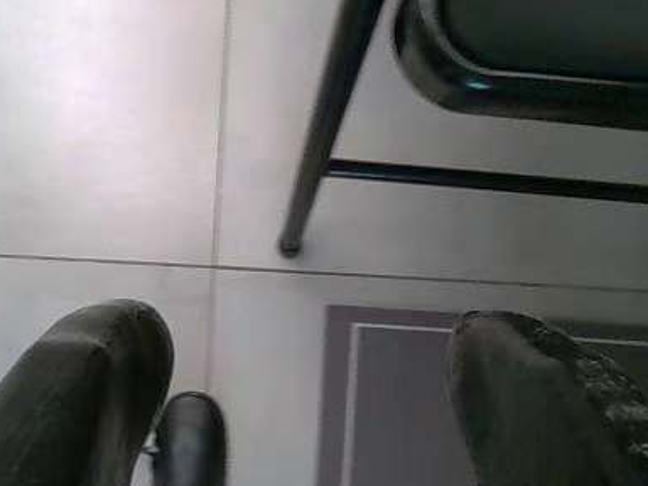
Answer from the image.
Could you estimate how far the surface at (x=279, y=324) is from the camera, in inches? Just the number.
25.8
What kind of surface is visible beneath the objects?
The surface is a floor of large, pale tiles.
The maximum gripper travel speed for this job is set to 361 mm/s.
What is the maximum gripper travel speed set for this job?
361 mm/s
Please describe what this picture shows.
The picture shows a downward view of a pale tiled floor with part of a dark metal-framed piece of furniture at the top, two dark rounded forms at the bottom, a shiny black rounded object beside the left one, and a dark grey rectangular area with a light border line at the lower right.
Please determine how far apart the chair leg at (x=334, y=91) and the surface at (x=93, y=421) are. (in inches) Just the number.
13.5
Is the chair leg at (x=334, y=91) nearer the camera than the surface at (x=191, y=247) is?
Yes
